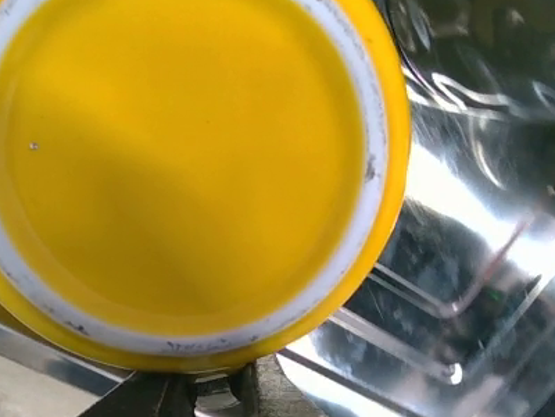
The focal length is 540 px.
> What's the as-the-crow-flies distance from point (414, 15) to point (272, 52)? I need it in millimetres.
83 millimetres
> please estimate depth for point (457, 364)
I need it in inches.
8.8 inches
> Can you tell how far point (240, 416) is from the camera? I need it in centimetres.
20.1 centimetres
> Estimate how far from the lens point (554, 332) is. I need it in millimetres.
229 millimetres
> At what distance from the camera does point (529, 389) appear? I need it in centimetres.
23.4 centimetres
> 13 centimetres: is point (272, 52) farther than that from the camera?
No
